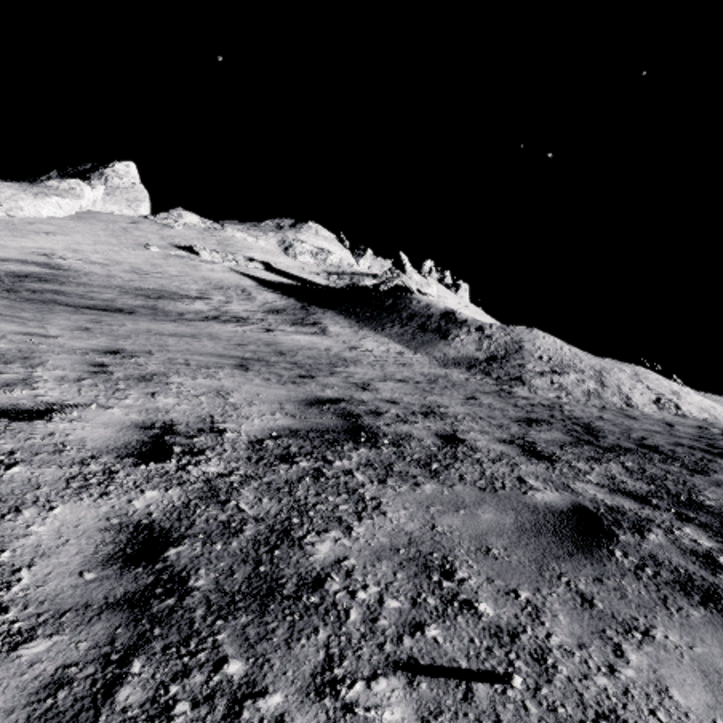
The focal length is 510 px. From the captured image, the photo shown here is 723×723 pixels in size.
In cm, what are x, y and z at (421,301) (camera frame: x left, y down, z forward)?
(-372, -366, 3093)

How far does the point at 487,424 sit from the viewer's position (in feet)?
24.9

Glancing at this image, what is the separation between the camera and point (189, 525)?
2777 millimetres

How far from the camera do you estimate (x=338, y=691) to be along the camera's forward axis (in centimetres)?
171

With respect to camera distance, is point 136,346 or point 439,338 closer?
point 136,346

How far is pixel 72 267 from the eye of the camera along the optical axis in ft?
78.4

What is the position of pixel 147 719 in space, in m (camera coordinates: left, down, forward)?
(0.60, 1.02, 1.53)

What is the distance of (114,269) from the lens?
87.5 feet

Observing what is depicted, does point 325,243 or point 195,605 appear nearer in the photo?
point 195,605

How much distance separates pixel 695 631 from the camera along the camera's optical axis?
2.33 meters

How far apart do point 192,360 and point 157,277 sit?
71.7ft

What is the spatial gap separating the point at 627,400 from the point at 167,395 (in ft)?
62.8

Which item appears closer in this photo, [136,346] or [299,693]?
[299,693]

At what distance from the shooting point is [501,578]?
2612mm

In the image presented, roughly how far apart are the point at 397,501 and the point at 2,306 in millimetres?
9758

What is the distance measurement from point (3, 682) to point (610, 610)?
7.89 ft

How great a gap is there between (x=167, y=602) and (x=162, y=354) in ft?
22.4

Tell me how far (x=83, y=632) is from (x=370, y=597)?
109 cm

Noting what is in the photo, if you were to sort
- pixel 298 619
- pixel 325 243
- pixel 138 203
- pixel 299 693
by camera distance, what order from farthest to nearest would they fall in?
pixel 325 243, pixel 138 203, pixel 298 619, pixel 299 693

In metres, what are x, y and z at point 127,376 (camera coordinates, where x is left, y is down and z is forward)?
(2.55, 0.16, 5.77)

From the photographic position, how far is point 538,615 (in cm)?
231

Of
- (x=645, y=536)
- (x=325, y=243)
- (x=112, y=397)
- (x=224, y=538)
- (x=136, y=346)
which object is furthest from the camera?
(x=325, y=243)

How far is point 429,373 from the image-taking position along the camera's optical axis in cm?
1590
